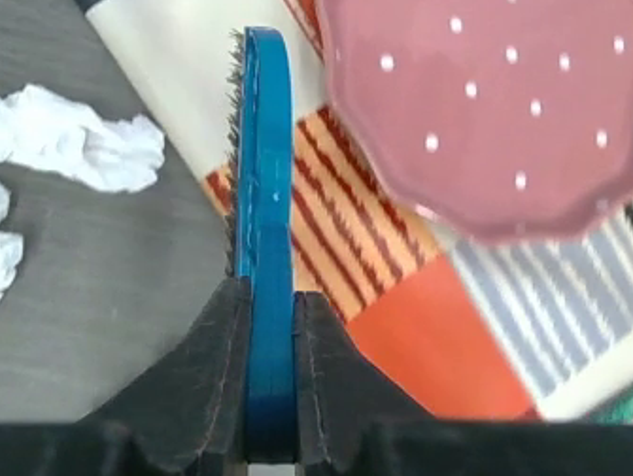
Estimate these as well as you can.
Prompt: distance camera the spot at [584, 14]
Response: ~381 mm

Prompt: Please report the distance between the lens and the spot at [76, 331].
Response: ~326 mm

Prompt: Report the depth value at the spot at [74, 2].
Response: ~330 mm

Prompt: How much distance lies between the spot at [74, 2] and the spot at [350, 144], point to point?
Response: ~144 mm

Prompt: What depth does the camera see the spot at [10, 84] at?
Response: ~322 mm

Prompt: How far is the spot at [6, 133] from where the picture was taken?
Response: ~304 mm

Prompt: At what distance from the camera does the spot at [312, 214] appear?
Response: ~348 mm

